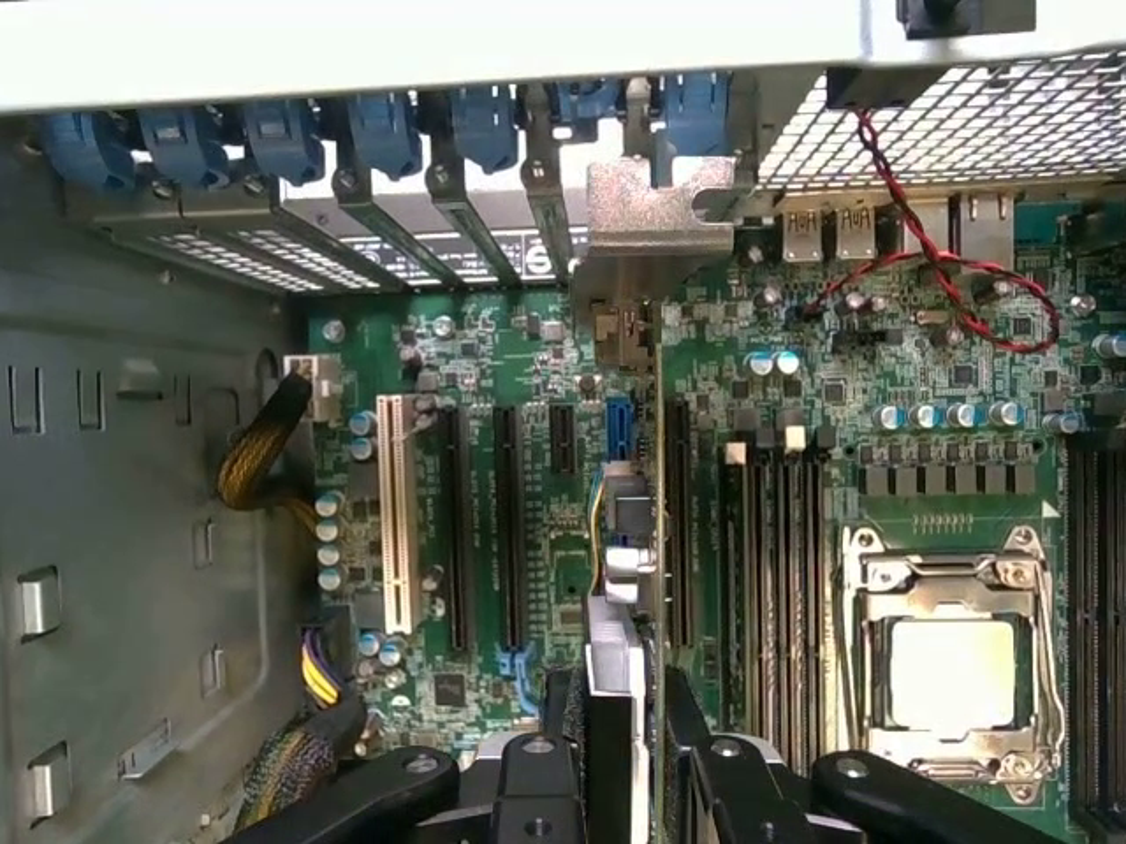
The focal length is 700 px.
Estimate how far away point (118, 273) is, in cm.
16.9
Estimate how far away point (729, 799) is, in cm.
8.3
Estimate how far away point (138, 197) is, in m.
0.148
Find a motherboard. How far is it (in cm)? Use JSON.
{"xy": [873, 523], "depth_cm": 25.0}
